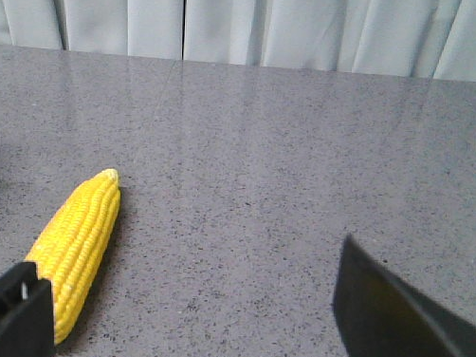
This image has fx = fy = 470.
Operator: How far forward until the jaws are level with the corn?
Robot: 187 millimeters
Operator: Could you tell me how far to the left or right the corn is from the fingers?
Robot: left by 84 millimeters
